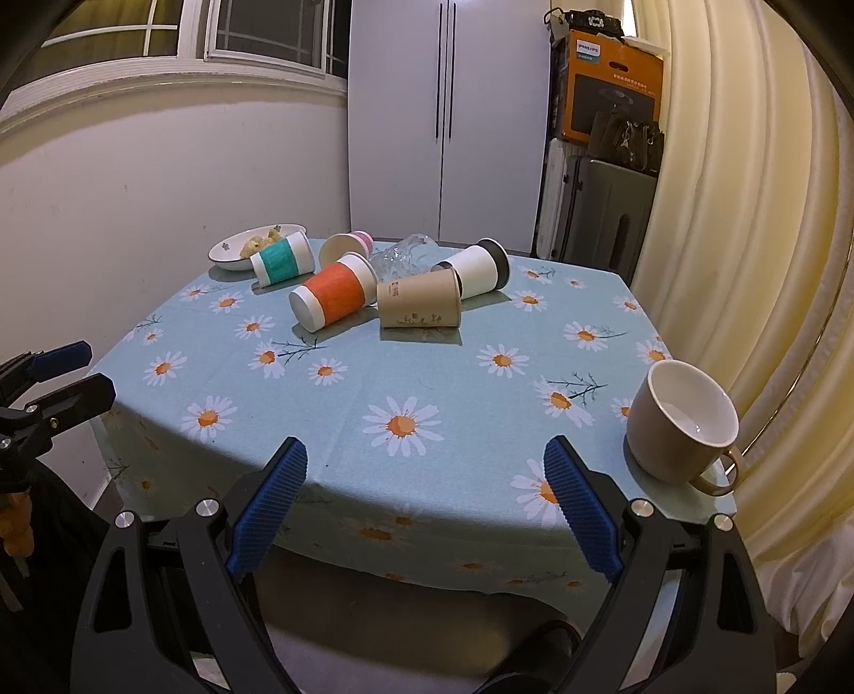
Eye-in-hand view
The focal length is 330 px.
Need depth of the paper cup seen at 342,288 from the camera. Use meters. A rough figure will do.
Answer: approximately 0.36 meters
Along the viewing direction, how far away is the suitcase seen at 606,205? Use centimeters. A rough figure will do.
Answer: approximately 97 centimeters
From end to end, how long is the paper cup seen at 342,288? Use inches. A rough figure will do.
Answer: approximately 4 inches
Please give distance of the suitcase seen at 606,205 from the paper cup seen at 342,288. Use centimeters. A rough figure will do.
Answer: approximately 108 centimeters
